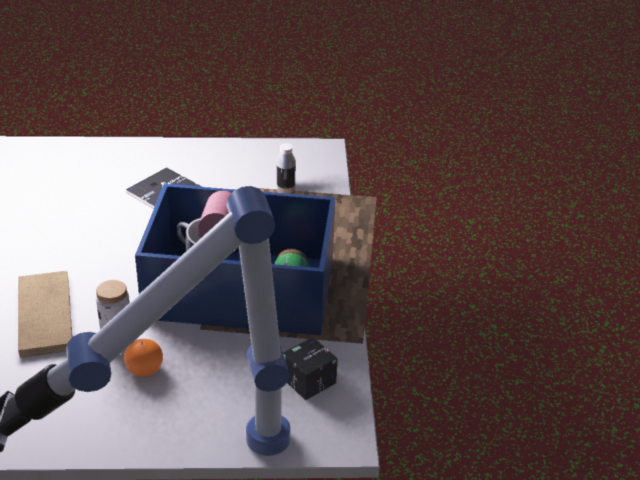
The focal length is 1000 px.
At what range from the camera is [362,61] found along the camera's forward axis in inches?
183.83

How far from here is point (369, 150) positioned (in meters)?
4.046

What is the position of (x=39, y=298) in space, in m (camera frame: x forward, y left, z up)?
(2.117, 0.592, -0.123)

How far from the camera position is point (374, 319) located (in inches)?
127.02

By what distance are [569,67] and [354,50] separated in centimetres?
100.8

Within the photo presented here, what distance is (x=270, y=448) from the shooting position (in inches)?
71.02

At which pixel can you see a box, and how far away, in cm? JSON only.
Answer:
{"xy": [43, 313], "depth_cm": 207.9}

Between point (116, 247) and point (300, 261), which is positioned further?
point (116, 247)

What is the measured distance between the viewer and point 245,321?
6.822 ft

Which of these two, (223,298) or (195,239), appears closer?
(223,298)

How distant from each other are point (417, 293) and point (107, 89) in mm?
1836

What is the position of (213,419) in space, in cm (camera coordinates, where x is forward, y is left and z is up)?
(188.7, 20.0, -33.7)

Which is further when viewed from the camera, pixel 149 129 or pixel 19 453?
pixel 149 129

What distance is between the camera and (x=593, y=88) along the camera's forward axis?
4.522 m

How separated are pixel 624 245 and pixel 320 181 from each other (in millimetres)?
1514

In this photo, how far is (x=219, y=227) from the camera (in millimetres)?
1516

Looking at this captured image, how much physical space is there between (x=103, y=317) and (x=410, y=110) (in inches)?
101.39

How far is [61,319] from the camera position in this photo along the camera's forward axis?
206.6cm
